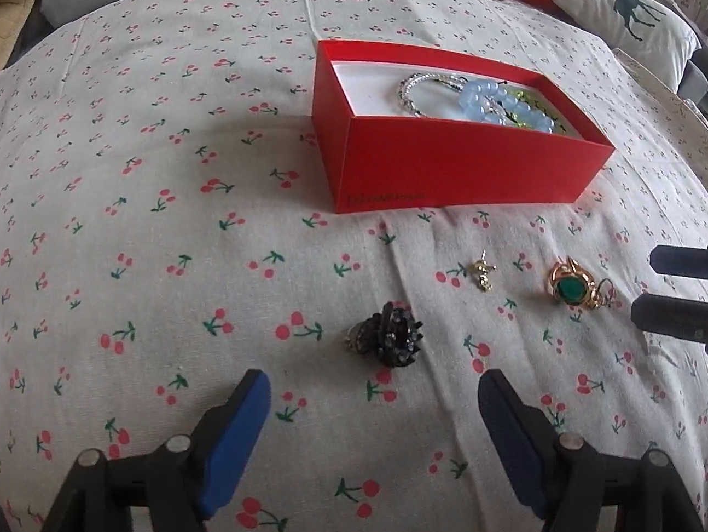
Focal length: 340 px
Tap the black charm near x=390, y=332 on its side farthest from the dark green stone. Does it scoot left or right as the camera sees it? Answer in JSON.

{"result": "right"}

Swiping on a touchscreen showing this image from the dark green stone straight over to the black charm near x=390, y=332, would the swipe go right or left? Answer in JSON.

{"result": "left"}

